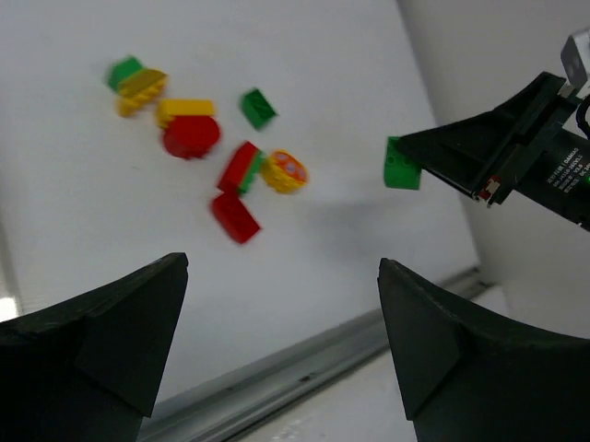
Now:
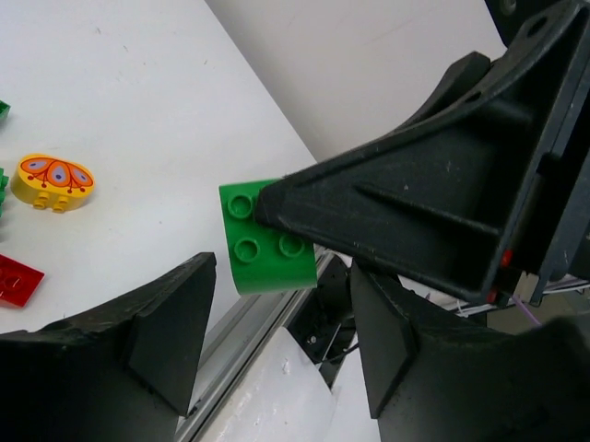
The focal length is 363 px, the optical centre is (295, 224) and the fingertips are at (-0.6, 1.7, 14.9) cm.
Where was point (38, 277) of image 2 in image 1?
[256, 229]
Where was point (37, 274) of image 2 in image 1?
[256, 227]
